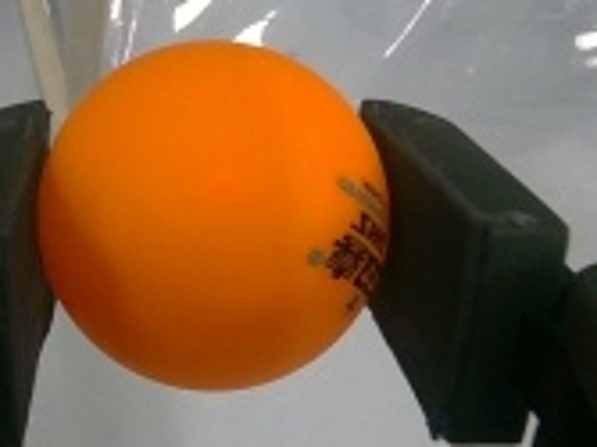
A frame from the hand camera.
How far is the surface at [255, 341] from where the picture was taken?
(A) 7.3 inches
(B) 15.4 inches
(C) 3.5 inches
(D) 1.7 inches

C

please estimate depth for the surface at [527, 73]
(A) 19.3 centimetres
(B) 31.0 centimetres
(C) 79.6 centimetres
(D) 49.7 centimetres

B

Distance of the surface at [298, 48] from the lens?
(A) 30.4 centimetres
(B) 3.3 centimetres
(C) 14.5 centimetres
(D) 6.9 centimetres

A

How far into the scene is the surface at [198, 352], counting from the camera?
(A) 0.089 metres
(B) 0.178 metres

A

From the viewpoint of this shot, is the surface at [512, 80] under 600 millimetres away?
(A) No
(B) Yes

B

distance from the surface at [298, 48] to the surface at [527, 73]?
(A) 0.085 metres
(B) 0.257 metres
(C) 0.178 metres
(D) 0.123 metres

A

